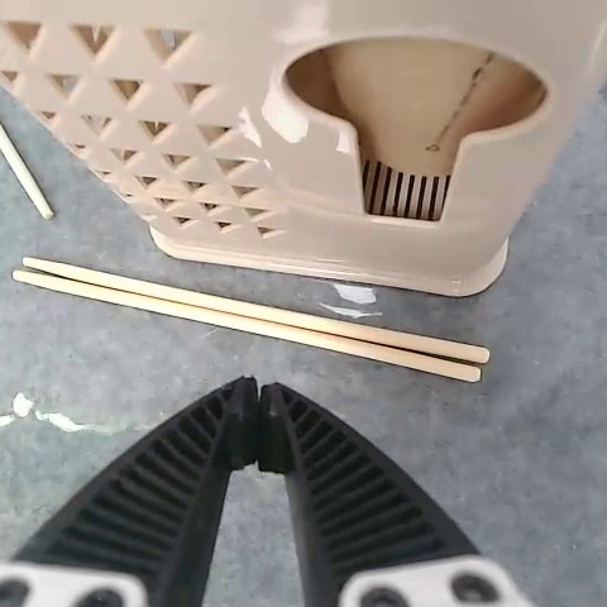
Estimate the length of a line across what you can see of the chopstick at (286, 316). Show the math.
True span ~ 19.3 cm
Endpoints: (23, 264), (488, 357)
Span in the image = sqrt((488 - 23)**2 + (357 - 264)**2) = 474 px
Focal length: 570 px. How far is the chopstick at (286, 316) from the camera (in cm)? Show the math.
Depth = focal length * true span / span in the image = 570 * 19.3 / 474 = 23.2 cm
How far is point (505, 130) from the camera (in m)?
0.119
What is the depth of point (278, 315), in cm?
22.1
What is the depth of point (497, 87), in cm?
11.1
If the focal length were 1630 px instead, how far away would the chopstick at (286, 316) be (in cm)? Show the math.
Depth = focal length * true span / span in the image = 1630 * 19.3 / 474 = 66.4 cm
